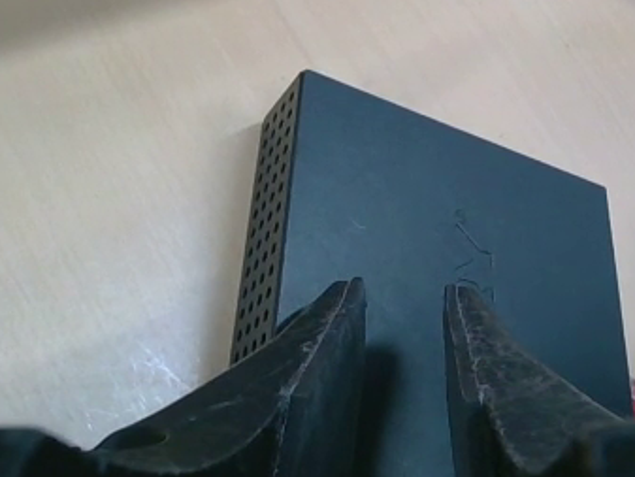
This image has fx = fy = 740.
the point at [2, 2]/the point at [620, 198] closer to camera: The point at [2, 2].
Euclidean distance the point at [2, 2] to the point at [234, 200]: 7 centimeters.
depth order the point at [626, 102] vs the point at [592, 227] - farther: The point at [626, 102].
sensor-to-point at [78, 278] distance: 16 centimeters.
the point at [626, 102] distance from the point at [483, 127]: 8 centimeters.
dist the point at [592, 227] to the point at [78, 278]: 13 centimeters.
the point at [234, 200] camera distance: 18 centimeters.
